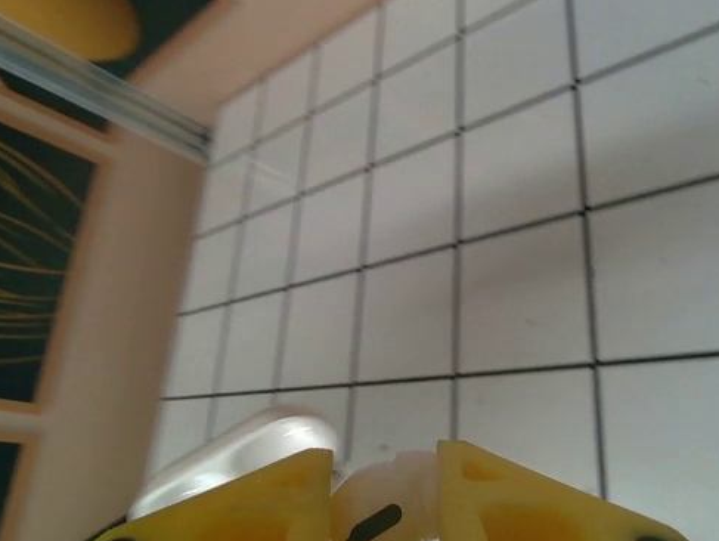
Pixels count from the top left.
What's the distance from my viewpoint to the surface at (591, 232)? Answer: 367 millimeters.
How far apart, point to point, are the surface at (104, 339) and the surface at (338, 324)? Answer: 364 millimeters.
From this vantage point, how far off is the surface at (377, 121)? Answer: 555 millimeters.
How far off is the surface at (55, 399) from whoever took this picture? Answer: 669 millimeters.
